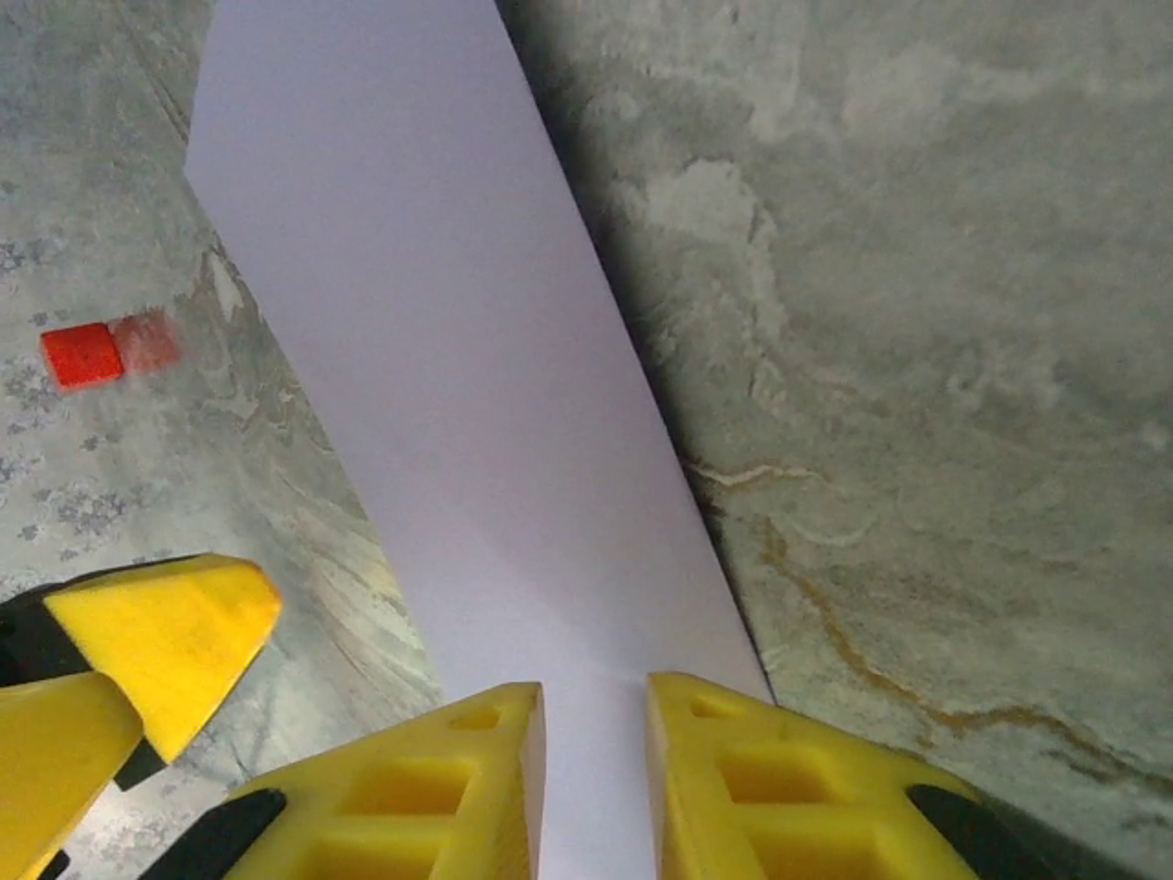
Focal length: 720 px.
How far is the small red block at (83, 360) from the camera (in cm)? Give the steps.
True span: about 3.2 cm
Endpoints: (75, 327), (89, 385)
Span in pixels = sqrt((89 - 75)^2 + (385 - 327)^2) = 60 px
Distance from the camera = focal length * true span / span in pixels = 720 * 3.2 / 60 = 38.4 cm
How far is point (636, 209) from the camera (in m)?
0.07
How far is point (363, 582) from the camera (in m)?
0.18
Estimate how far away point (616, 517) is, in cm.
8.8
